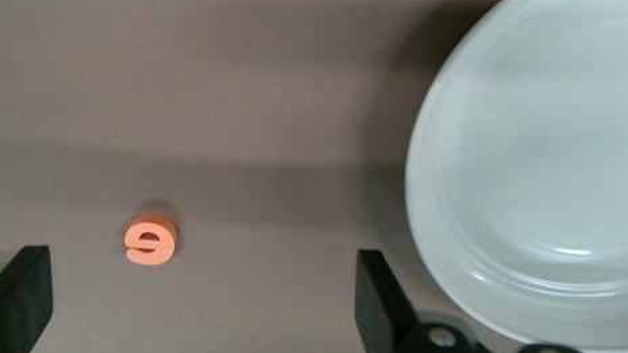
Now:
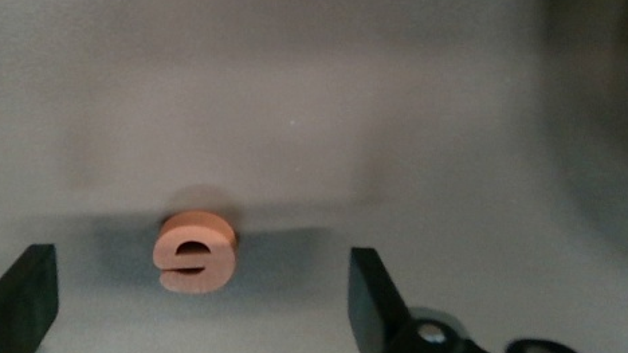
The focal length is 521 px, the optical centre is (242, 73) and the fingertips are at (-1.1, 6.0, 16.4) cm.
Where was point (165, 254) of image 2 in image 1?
[132, 238]
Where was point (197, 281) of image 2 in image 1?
[150, 257]
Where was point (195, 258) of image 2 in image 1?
[150, 242]
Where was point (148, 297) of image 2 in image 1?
[116, 265]
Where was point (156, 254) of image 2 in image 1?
[126, 238]
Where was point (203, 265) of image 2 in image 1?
[155, 248]
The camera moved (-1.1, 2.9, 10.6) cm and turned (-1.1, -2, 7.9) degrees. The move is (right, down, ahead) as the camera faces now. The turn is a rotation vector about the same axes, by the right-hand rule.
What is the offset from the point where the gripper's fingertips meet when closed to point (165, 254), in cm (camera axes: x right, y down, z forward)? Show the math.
Match in image 1: (132, 238)
Lens distortion: small
Corrected for the turn = (132, 238) rotated by (1.1, 2, -7.9) degrees = (174, 238)
Disparity in y = 238 - 254 = -16 px
Pixels from centre = 238 - 73 = 165 px
Depth = (focal length * move down - pixels from centre * move ahead) / disparity = (521 * 2.9 - 165 * 10.6) / (-16) = (1510.9 - 1749) / (-16) = -238.1 / (-16) = 14.9 cm
Right of the camera = (x - centre x) * depth / focal length = (165 - 242) * 14.9 / 521 = -2.2 cm
Down from the camera = (y - centre y) * depth / focal length = (254 - 73) * 14.9 / 521 = 5.2 cm
Offset = (right, down, depth) - fingertips = (-2.2, 5.2, 14.9) - (-1.1, 6.0, 16.4) = (-1.1, -0.8, -1.5) cm
Between the fingers? yes
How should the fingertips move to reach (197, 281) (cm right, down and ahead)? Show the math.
Match in image 1: (150, 257)
Lens distortion: small
Corrected for the turn = (150, 257) rotated by (1.1, 2, -7.9) degrees = (194, 255)
Disparity in y = 255 - 281 = -26 px
Pixels from centre = 255 - 73 = 182 px
Depth = (focal length * move down - pixels from centre * move ahead) / disparity = (521 * 2.9 - 182 * 10.6) / (-26) = (1510.9 - 1929.2) / (-26) = -418.3 / (-26) = 16.1 cm
Right of the camera = (x - centre x) * depth / focal length = (197 - 242) * 16.1 / 521 = -1.4 cm
Down from the camera = (y - centre y) * depth / focal length = (281 - 73) * 16.1 / 521 = 6.4 cm
Offset = (right, down, depth) - fingertips = (-1.4, 6.4, 16.1) - (-1.1, 6.0, 16.4) = (-0.3, 0.4, -0.3) cm
Between the fingers? yes
